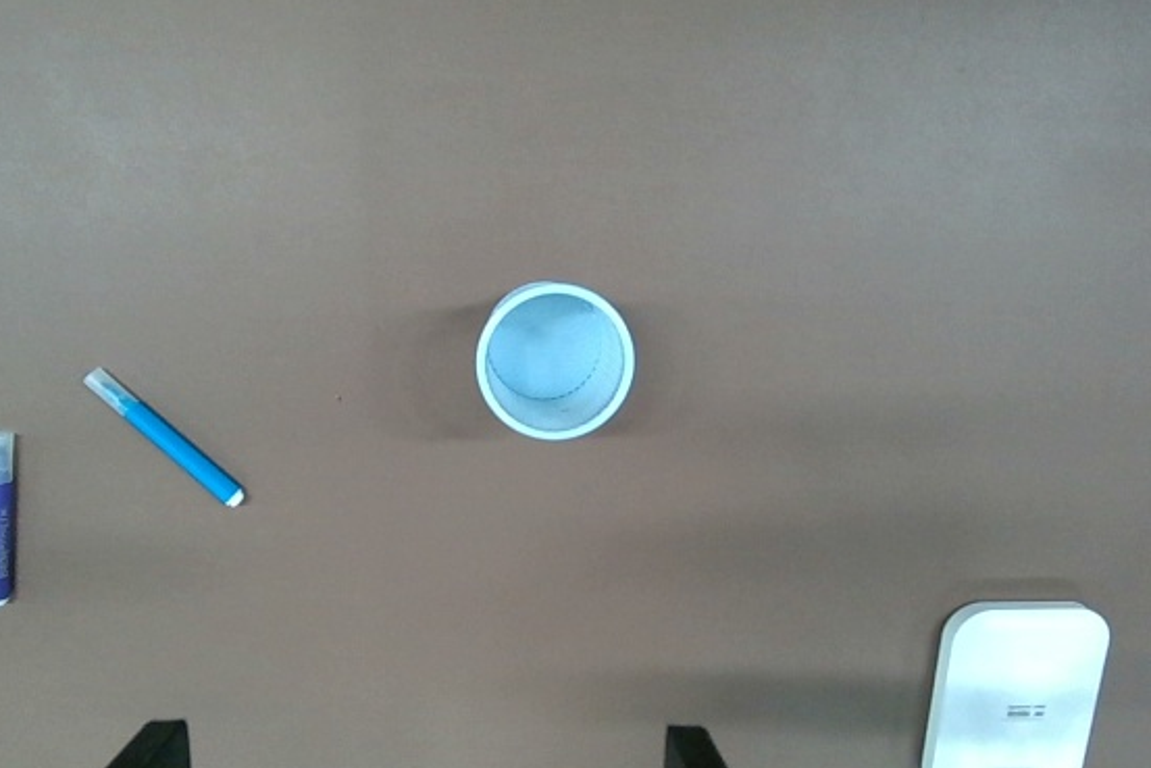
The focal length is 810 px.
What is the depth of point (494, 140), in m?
0.521
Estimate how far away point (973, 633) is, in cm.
59.5
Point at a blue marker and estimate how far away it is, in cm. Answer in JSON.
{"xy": [103, 386], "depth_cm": 55.4}
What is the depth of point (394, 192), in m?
0.528
